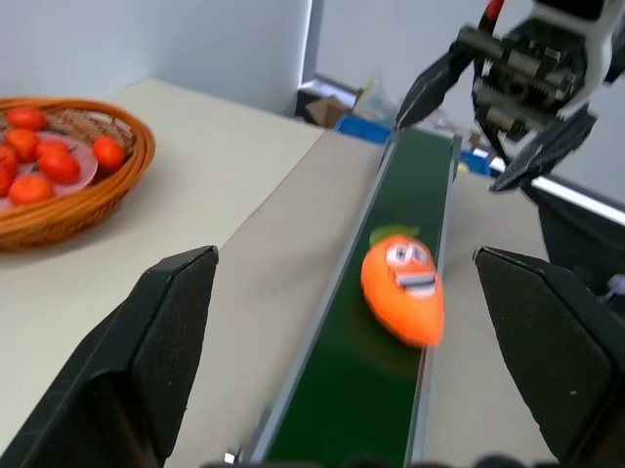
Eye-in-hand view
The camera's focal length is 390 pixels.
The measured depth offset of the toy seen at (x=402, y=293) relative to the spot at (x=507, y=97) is 4.6 cm.
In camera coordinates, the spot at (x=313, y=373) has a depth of 24.9 cm.
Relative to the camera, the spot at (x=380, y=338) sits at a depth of 27.8 cm.
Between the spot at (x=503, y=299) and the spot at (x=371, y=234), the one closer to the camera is the spot at (x=503, y=299).
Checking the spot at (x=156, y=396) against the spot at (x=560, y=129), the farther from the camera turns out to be the spot at (x=560, y=129).
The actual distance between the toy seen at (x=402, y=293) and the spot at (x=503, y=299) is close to 18.4 cm.
